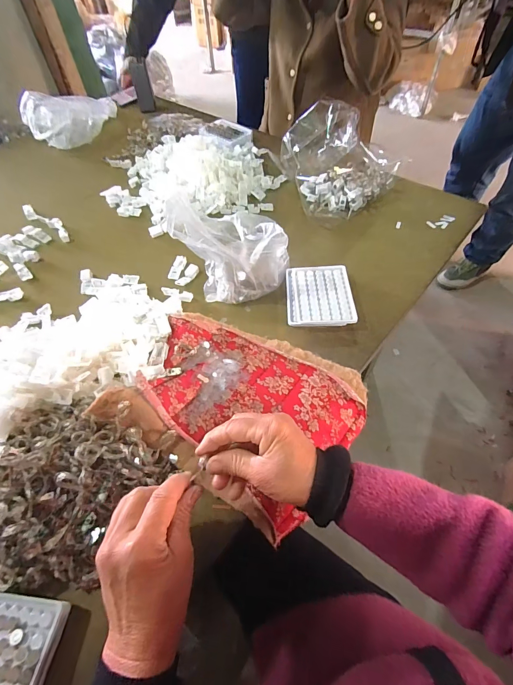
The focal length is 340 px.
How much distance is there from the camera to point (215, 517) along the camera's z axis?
0.390 meters

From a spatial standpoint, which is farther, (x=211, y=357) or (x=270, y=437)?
(x=211, y=357)

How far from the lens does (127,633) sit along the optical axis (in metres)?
0.253

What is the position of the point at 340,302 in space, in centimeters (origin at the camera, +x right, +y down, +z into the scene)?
(13.9, -6.7, 55.9)

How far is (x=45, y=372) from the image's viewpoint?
0.439 metres

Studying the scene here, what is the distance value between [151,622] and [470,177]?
1.726 meters

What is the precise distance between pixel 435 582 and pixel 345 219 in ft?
2.078

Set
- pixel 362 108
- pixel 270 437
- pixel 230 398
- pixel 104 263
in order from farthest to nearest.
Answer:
pixel 362 108 > pixel 104 263 > pixel 230 398 > pixel 270 437

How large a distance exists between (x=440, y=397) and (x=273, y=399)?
101.9cm

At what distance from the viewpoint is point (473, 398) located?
1206mm

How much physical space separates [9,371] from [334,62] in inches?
43.91

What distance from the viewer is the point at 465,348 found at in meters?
1.397

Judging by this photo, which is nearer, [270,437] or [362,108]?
[270,437]

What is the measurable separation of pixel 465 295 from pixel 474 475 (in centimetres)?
84.7

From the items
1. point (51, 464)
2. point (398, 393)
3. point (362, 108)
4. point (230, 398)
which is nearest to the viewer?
point (51, 464)

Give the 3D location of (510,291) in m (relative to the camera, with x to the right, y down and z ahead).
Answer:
(1.173, -0.235, 1.553)

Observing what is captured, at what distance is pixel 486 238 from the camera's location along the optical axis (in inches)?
54.62

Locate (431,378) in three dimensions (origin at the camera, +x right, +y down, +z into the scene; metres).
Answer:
(0.655, 0.135, 1.257)

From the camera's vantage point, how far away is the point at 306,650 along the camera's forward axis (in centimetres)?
41.6

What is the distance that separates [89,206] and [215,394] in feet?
1.951

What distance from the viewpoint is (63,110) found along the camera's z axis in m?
0.907

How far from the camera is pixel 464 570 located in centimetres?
27.3

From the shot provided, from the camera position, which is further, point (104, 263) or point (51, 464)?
point (104, 263)
